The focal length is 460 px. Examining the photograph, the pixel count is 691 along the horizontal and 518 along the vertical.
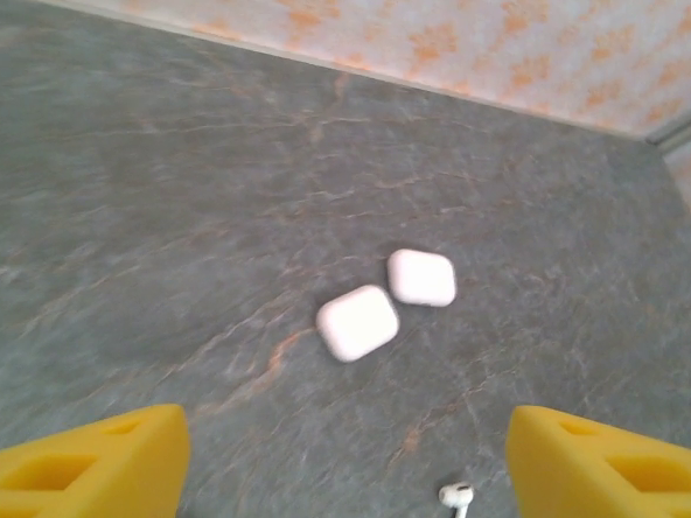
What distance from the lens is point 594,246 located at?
0.523 meters

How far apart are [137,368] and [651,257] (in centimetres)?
59.0

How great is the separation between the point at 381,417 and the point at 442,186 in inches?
9.17

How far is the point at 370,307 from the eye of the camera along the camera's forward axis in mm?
330

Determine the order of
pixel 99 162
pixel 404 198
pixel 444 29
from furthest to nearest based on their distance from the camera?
pixel 444 29
pixel 404 198
pixel 99 162

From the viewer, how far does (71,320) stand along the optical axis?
26.2cm

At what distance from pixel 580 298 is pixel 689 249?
0.886 feet

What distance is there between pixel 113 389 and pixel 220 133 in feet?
0.665

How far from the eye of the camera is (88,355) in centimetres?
25.8

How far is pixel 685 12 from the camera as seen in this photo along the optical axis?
19.80 inches

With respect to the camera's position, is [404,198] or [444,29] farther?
[444,29]

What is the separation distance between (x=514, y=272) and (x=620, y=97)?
0.365 m

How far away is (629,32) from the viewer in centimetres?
51.6

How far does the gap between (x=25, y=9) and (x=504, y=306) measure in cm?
45.0

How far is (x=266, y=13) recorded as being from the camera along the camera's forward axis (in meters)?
0.409

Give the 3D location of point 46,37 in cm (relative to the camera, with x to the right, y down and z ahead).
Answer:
(-21.6, -16.0, 32.5)

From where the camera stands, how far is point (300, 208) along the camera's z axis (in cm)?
36.4

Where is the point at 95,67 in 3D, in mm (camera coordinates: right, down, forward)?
(-185, -142, 333)

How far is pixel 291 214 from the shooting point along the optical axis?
35.8cm

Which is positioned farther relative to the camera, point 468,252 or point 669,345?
point 669,345

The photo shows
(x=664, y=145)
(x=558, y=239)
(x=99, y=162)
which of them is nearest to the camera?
(x=99, y=162)

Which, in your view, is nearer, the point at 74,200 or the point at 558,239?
the point at 74,200

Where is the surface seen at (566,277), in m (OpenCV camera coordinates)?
(0.230, 0.019, 0.478)
